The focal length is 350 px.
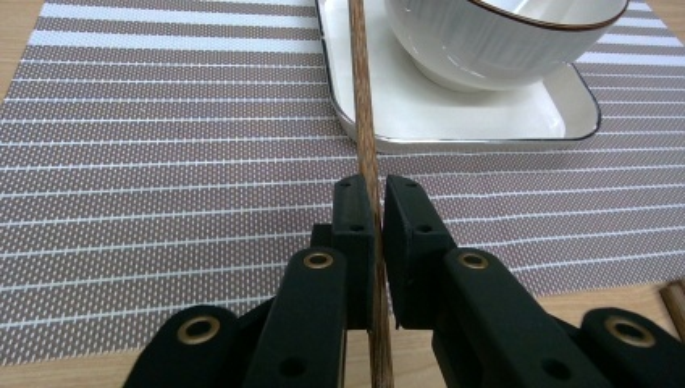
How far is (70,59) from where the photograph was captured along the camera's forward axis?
0.578ft

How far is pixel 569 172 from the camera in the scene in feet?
0.627

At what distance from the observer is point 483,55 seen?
0.498ft

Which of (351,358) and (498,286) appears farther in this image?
(351,358)

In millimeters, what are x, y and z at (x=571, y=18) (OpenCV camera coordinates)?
(126, -96, 189)

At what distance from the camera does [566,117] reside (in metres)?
0.202

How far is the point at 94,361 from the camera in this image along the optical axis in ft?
0.380

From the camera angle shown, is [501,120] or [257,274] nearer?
[257,274]

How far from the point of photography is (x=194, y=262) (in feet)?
0.448

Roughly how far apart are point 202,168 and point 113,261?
0.051 meters

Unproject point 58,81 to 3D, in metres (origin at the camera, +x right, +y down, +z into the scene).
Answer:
(-0.137, -0.054, 0.168)

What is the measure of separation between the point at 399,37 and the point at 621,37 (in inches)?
8.31

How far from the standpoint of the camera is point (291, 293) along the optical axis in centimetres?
6.3

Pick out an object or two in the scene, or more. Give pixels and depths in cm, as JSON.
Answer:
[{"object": "white square plate", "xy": [485, 122], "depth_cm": 19.7}, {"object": "single wooden chopstick", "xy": [362, 104], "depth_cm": 12.6}]

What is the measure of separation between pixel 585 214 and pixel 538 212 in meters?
0.028

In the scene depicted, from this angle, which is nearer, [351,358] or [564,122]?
[351,358]

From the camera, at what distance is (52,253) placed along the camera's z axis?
5.13 inches

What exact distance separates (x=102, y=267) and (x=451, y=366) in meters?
0.128
